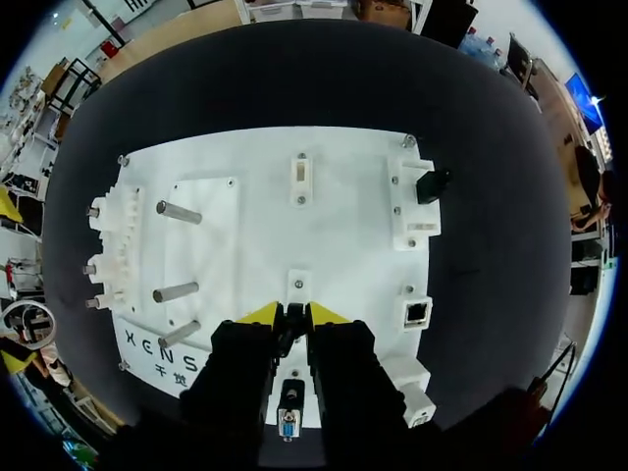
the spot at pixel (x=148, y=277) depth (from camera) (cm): 14.2
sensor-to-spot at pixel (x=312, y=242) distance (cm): 13.7
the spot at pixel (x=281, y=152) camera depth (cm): 14.6
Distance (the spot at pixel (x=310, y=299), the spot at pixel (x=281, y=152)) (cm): 10.7
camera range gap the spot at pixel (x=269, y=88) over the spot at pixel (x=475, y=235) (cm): 2.6
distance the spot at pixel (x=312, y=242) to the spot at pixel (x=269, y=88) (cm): 14.7
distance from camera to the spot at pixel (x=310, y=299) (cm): 13.2
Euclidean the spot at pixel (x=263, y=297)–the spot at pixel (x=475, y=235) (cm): 18.2
